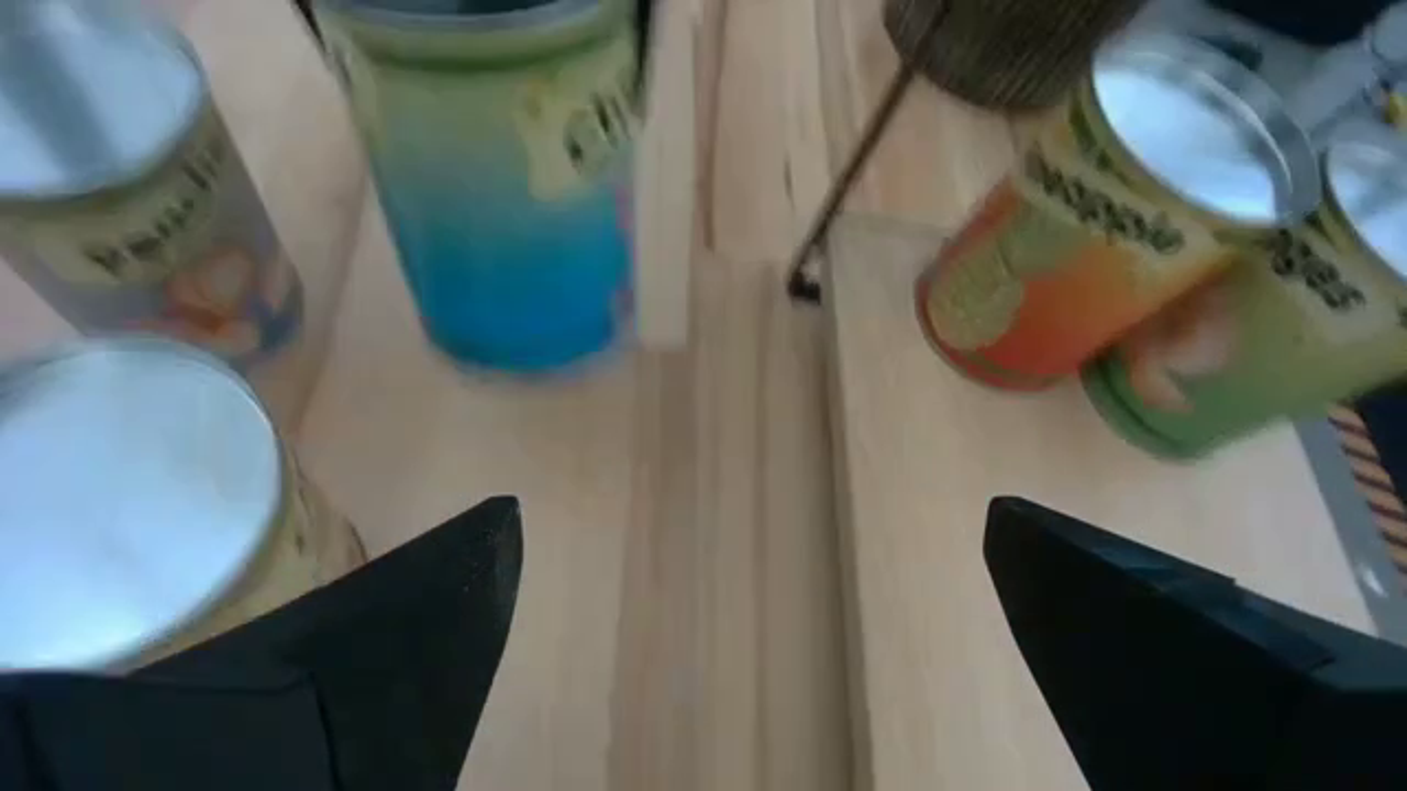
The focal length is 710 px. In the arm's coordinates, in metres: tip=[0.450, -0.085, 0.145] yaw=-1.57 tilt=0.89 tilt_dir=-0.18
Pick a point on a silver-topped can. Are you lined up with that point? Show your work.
Silver-topped can: at (139, 240)
Spot straight below the gripper: (639, 666)
Offset right in the picture ≈ -0.144 m
Offset up in the picture ≈ 0.087 m
Picture right, in the arm's axes = (cos(yaw), sin(yaw)) = (cos(-1.57), sin(-1.57)) = (0.001, -1.000)
Picture up, in the arm's axes = (-sin(yaw), cos(yaw)) = (1.000, 0.001)
Move = offset right · picture right + offset up · picture up = -0.144 · (0.001, -1.000) + 0.087 · (1.000, 0.001) = (0.087, 0.144) m
Goal = tip + move = (0.450, -0.085) + (0.087, 0.144) = (0.537, 0.059) m
Length of the move = √(0.087² + 0.144²) = 0.168 m
Lined up (within 0.02 m)? 0.168 ≥ 0.02, so no
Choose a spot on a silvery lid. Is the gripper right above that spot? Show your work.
Silvery lid: at (1210, 132)
Spot straight below the gripper: (639, 666)
Offset right in the picture ≈ 0.135 m
Offset up in the picture ≈ 0.124 m
Picture right, in the arm's axes = (cos(yaw), sin(yaw)) = (cos(-1.57), sin(-1.57)) = (0.001, -1.000)
Picture up, in the arm's axes = (-sin(yaw), cos(yaw)) = (1.000, 0.001)
Move = offset right · picture right + offset up · picture up = 0.135 · (0.001, -1.000) + 0.124 · (1.000, 0.001) = (0.124, -0.135) m
Goal = tip + move = (0.450, -0.085) + (0.124, -0.135) = (0.574, -0.220) m
Length of the move = √(0.124² + (-0.135)²) = 0.183 m
Lined up (within 0.02 m)? 0.183 ≥ 0.02, so no
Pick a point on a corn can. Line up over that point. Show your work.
Corn can: at (1282, 339)
Spot straight below the gripper: (639, 666)
Offset right in the picture ≈ 0.176 m
Offset up in the picture ≈ 0.082 m
Picture right, in the arm's axes = (cos(yaw), sin(yaw)) = (cos(-1.57), sin(-1.57)) = (0.001, -1.000)
Picture up, in the arm's axes = (-sin(yaw), cos(yaw)) = (1.000, 0.001)
Move = offset right · picture right + offset up · picture up = 0.176 · (0.001, -1.000) + 0.082 · (1.000, 0.001) = (0.082, -0.176) m
Goal = tip + move = (0.450, -0.085) + (0.082, -0.176) = (0.532, -0.261) m
Length of the move = √(0.082² + (-0.176)²) = 0.194 m
Already lined up (within 0.02 m)? 0.194 ≥ 0.02, so no
